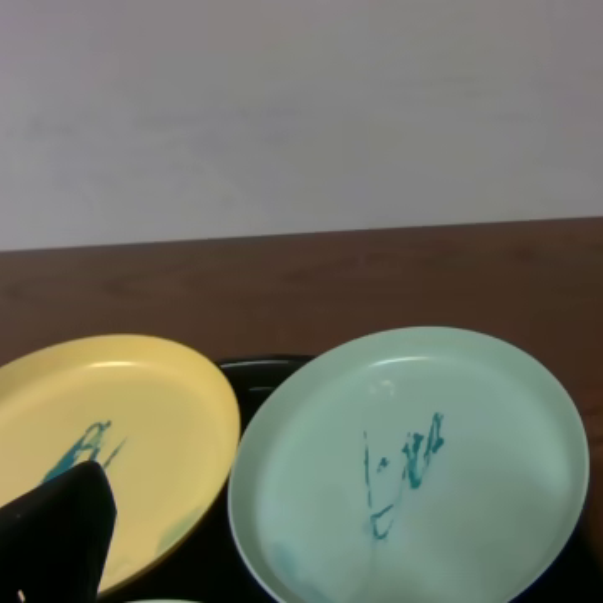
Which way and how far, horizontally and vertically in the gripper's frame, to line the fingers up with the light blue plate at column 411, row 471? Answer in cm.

2.4 right, 12.7 down

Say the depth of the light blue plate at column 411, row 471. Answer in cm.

28.2

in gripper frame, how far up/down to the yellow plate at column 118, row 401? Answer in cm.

13.1 down

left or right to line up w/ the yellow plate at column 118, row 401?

left

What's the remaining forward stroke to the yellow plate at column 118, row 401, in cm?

21.3

